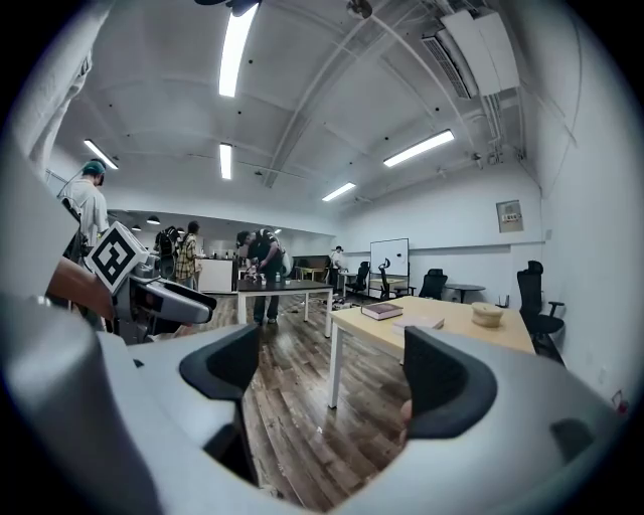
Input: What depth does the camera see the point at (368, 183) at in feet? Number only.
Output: 12.8
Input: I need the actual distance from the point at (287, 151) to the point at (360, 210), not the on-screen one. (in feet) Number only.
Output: 9.7
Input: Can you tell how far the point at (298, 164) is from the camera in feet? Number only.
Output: 11.1
